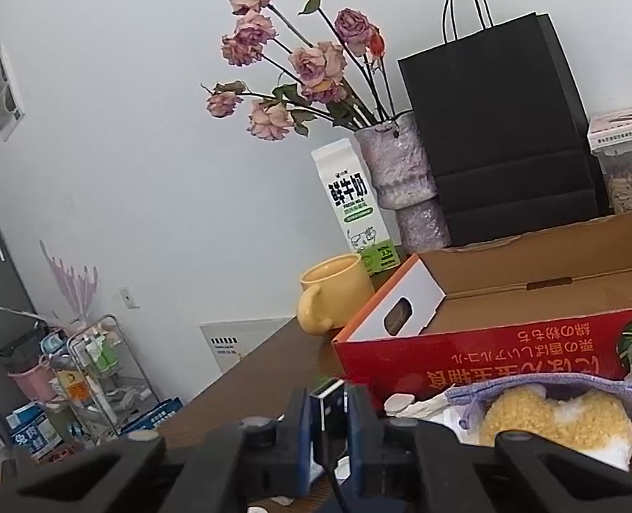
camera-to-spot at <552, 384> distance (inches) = 11.6
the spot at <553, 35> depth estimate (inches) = 26.0
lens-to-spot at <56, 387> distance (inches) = 86.2
